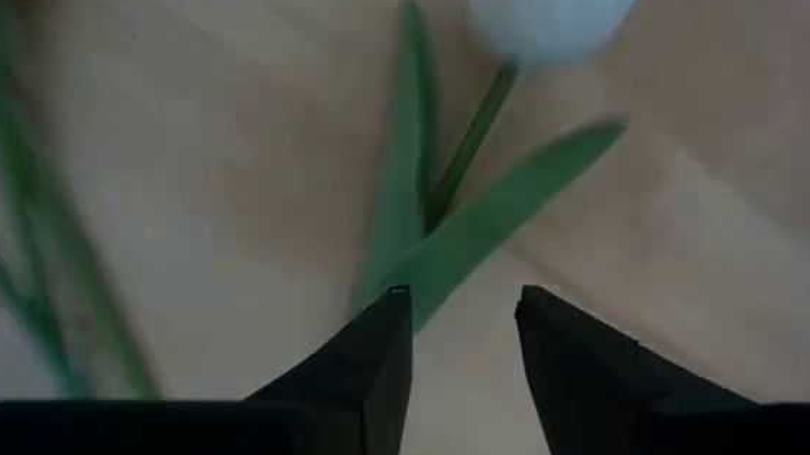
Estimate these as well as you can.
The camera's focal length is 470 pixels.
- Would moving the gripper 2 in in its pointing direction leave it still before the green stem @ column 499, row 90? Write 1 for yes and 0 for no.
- 0
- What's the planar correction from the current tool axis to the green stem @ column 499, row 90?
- 0.3 in to the right, then 1.8 in up
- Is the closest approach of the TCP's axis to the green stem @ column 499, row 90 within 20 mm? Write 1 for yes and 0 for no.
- 0
